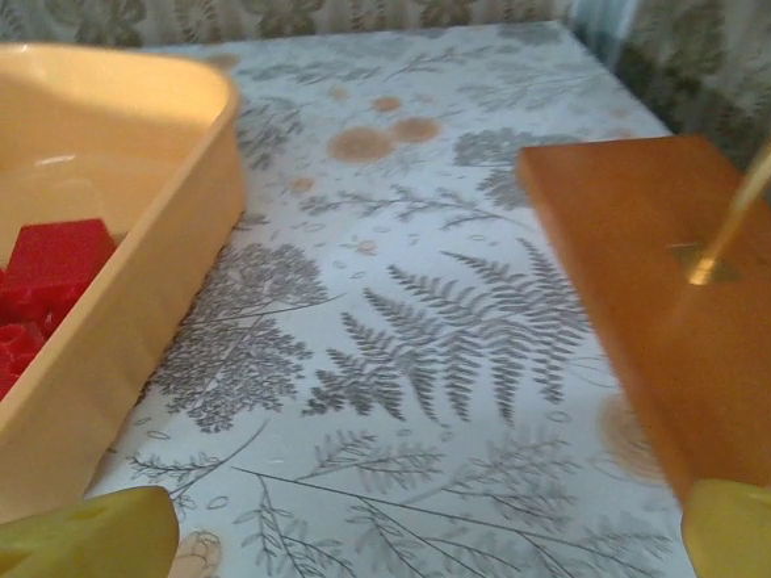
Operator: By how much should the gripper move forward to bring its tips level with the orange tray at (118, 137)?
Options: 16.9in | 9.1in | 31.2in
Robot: 9.1in
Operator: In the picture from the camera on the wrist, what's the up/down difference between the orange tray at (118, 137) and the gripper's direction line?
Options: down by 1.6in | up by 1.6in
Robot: up by 1.6in
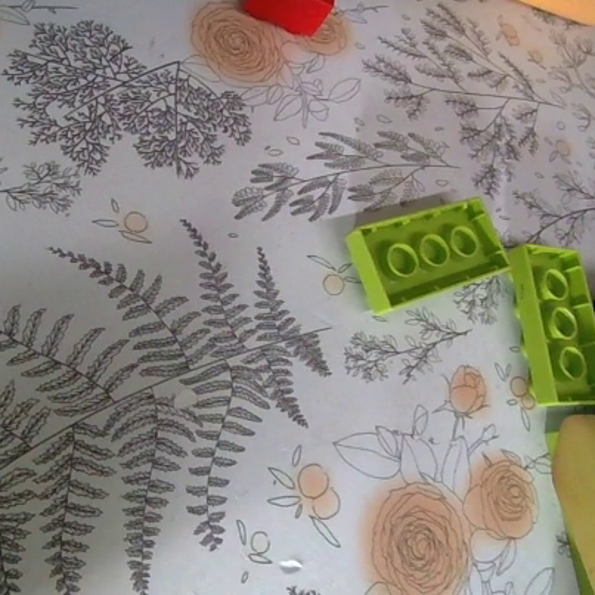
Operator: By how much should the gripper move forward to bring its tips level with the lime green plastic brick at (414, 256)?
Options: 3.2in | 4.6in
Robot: 4.6in
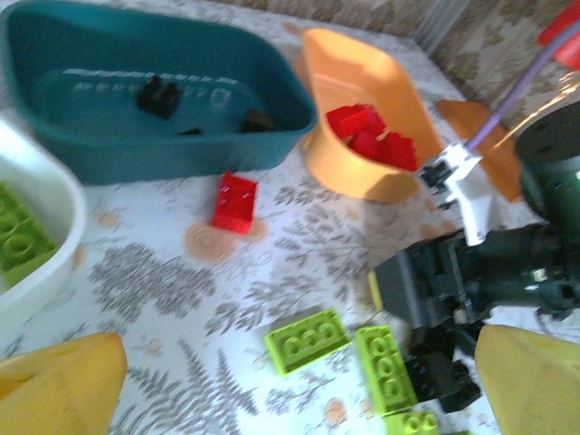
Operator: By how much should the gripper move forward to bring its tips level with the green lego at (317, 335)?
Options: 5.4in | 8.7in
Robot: 5.4in
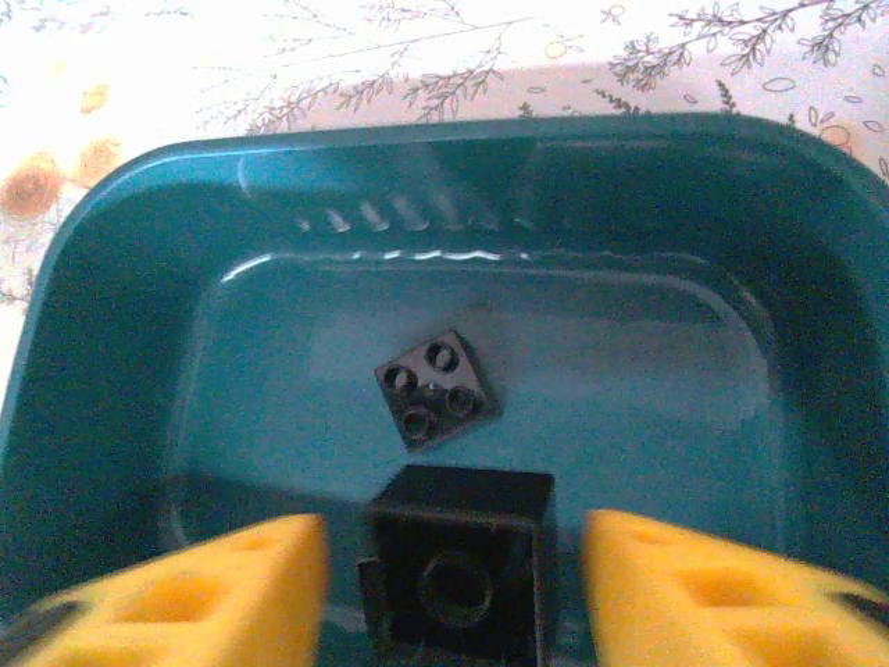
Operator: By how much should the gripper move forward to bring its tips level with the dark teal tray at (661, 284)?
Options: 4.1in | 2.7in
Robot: 4.1in
